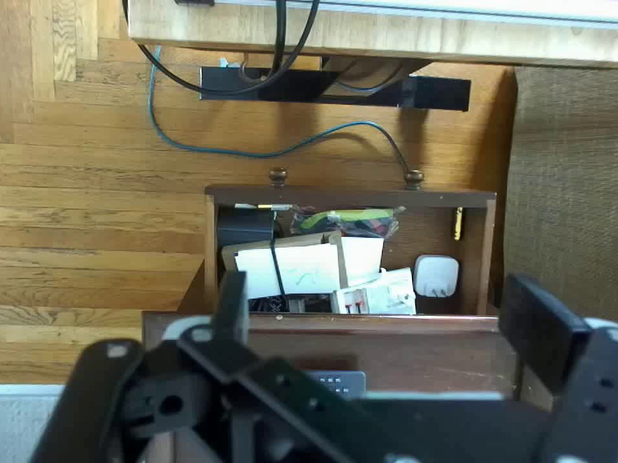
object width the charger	66 millimetres.
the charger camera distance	676 millimetres.
